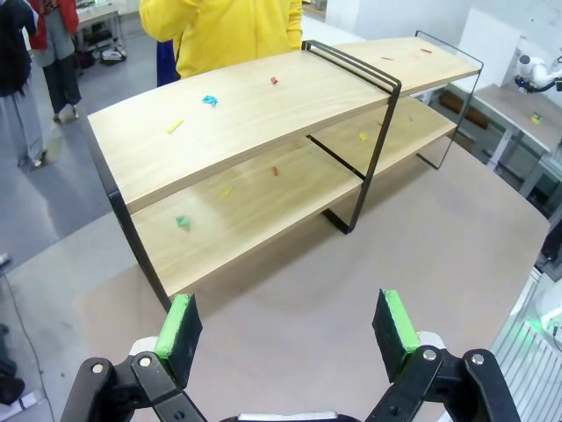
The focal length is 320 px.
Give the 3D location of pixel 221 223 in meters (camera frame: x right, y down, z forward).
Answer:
(-0.092, 0.012, 0.489)

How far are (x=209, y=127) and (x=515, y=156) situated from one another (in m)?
3.312

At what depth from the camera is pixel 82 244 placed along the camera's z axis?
5.168 ft

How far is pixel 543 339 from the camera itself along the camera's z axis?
2.139ft

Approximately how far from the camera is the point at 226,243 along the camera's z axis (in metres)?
0.462

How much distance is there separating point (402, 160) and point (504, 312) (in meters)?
0.420

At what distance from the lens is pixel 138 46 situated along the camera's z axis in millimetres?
3597

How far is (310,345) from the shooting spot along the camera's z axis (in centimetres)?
52.5

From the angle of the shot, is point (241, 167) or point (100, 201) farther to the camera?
point (100, 201)

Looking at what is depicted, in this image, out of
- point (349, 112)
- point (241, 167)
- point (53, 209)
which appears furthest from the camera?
point (53, 209)

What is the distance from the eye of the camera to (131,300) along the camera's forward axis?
1.807ft

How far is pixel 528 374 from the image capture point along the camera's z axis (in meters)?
0.592

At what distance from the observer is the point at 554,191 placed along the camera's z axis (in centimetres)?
171.8

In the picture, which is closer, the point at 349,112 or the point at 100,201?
the point at 349,112

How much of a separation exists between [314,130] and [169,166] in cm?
17.8

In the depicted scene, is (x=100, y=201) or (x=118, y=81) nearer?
(x=100, y=201)

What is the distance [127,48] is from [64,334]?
3785 millimetres

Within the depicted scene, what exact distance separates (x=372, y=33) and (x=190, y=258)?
8.038 feet

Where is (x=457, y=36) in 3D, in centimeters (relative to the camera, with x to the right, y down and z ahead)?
(183.4, -186.7, 260.2)

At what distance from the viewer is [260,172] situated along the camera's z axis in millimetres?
569

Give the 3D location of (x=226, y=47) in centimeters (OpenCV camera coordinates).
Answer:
(-15.5, -47.1, 80.4)

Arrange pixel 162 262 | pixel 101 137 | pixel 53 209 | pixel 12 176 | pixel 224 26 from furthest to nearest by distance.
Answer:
pixel 12 176, pixel 53 209, pixel 224 26, pixel 162 262, pixel 101 137

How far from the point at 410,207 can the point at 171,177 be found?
2.094 feet
